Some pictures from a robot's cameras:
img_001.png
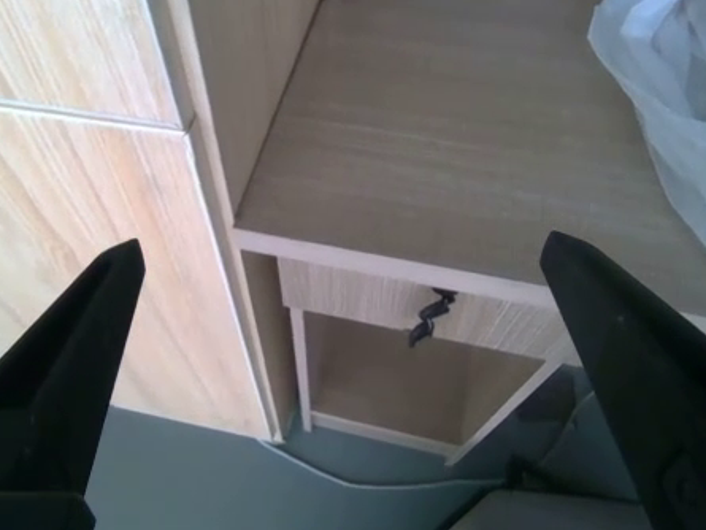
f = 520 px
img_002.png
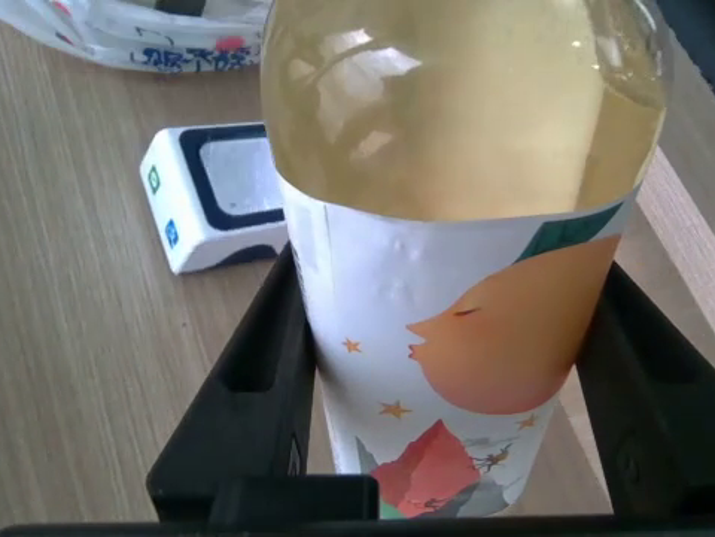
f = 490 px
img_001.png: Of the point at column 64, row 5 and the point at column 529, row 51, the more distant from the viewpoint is the point at column 529, row 51.
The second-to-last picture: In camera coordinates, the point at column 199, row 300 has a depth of 0.482 metres.
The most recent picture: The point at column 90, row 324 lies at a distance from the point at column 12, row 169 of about 0.123 metres.
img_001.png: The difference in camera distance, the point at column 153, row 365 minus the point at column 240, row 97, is 0.312 metres.
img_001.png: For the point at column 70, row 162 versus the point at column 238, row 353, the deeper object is the point at column 238, row 353.
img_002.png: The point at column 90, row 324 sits 0.330 metres from the camera.
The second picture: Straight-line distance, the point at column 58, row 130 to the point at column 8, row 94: 0.040 metres.
